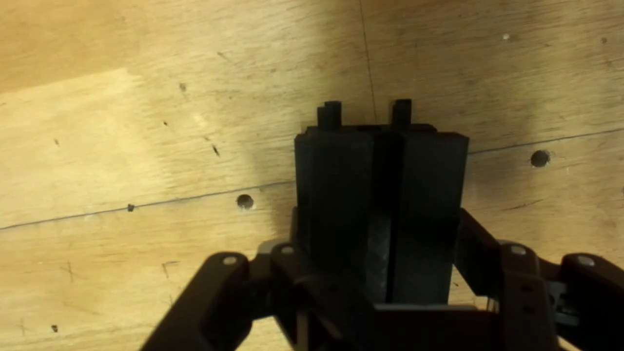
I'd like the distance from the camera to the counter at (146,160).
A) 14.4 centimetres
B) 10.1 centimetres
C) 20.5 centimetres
C) 20.5 centimetres
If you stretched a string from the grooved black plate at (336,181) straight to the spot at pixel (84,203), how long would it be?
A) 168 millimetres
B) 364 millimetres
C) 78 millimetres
A) 168 millimetres
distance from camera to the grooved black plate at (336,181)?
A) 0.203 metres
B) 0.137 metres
B) 0.137 metres
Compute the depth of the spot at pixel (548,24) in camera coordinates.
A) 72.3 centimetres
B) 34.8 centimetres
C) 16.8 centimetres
C) 16.8 centimetres
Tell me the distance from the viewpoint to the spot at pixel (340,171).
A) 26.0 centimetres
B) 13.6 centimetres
B) 13.6 centimetres
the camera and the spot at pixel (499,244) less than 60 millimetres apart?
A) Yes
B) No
B) No
